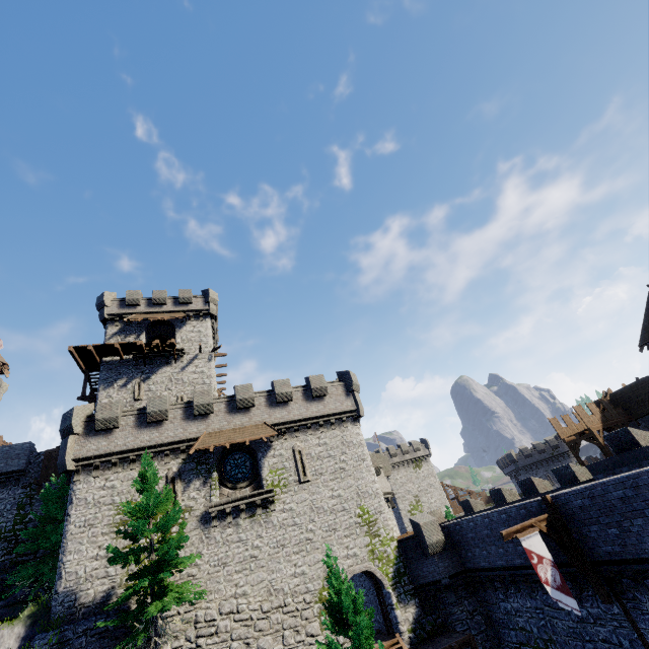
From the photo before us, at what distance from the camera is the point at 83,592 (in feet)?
55.8

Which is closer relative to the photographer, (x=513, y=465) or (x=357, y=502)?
(x=357, y=502)

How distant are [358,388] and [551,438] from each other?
53.1 m

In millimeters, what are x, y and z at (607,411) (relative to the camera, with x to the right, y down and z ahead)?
(27895, 8533, 31938)

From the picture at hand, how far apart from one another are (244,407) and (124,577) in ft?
37.1

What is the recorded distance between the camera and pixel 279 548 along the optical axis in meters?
20.2

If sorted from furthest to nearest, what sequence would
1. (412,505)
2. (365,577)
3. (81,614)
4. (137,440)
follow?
(412,505)
(365,577)
(137,440)
(81,614)

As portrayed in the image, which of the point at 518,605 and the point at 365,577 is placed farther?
the point at 365,577

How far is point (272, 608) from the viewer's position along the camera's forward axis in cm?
1823

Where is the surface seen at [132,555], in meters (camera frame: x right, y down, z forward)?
(-8.98, 10.78, 15.16)

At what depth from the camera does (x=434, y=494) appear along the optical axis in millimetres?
57125

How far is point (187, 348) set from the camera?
33000 millimetres

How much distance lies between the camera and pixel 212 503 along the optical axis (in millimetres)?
20328

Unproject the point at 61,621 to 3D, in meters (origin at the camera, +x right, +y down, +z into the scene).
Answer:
(-13.01, 14.67, 16.05)

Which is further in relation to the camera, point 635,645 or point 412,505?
point 412,505

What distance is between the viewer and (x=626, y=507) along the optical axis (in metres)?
12.5

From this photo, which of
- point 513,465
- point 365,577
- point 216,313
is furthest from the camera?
point 513,465

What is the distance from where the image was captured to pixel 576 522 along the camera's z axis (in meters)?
14.2

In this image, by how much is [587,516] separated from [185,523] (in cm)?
1944

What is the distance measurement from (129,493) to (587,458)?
7941 cm

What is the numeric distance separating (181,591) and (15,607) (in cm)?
1777

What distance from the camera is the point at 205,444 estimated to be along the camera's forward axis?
71.7 feet

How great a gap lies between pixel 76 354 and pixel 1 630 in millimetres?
19046
